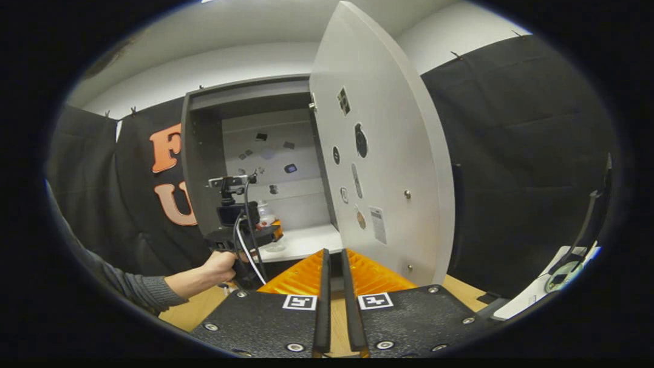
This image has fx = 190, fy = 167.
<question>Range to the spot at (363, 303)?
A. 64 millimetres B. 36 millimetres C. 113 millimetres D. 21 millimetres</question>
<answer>A</answer>
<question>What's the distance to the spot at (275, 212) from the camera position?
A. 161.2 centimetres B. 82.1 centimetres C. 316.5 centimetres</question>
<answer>B</answer>
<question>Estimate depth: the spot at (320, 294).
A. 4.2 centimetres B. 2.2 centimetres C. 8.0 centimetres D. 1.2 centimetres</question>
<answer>C</answer>
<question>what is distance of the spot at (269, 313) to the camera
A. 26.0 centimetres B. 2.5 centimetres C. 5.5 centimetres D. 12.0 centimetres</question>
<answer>C</answer>
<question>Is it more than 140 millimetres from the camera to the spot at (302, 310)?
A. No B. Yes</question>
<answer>A</answer>
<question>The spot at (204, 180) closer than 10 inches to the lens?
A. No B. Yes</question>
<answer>A</answer>
